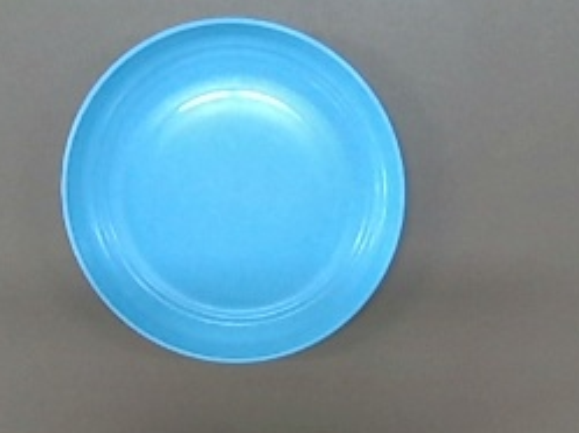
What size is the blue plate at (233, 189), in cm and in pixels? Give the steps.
Actual size: about 19.6 cm
Opposite edges: (233, 19), (233, 361)
Apparent size = 361 - 19 = 342 px
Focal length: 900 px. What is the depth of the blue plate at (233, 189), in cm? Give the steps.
Depth = focal length * actual size / apparent size = 900 * 19.6 / 342 = 51.6 cm
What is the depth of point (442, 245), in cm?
54.9
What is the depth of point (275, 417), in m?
0.58
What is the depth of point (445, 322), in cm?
56.2
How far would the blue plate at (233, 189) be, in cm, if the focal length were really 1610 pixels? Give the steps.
Depth = focal length * actual size / apparent size = 1610 * 19.6 / 342 = 92.3 cm
